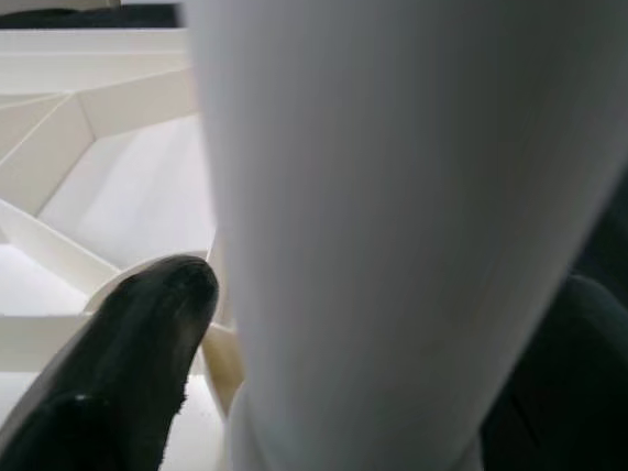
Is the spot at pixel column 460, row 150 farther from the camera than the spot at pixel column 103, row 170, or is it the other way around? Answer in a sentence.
Measured from the camera, the farther of the spot at pixel column 460, row 150 and the spot at pixel column 103, row 170 is the spot at pixel column 103, row 170.
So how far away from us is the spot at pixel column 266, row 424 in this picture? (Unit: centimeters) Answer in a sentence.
The spot at pixel column 266, row 424 is at a depth of 7 cm.
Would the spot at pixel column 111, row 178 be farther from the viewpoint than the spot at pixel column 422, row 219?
yep
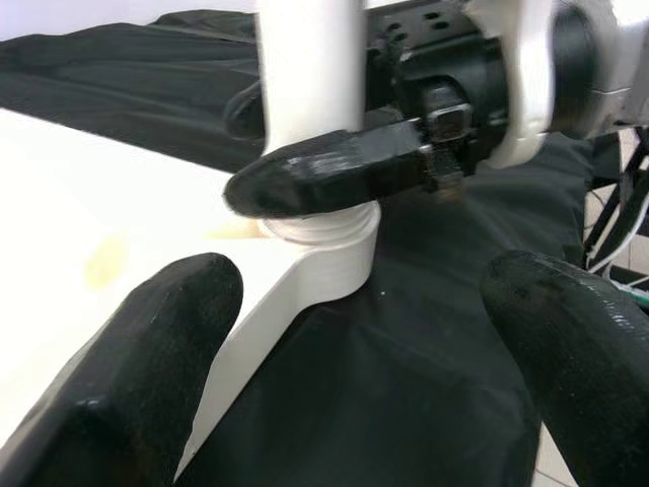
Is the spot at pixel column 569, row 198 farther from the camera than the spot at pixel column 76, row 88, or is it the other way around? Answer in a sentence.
Measured from the camera, the farther of the spot at pixel column 569, row 198 and the spot at pixel column 76, row 88 is the spot at pixel column 76, row 88.
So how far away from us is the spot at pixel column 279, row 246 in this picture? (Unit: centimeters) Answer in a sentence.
The spot at pixel column 279, row 246 is at a depth of 17 cm.
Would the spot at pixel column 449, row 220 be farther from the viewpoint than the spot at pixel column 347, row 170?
yep
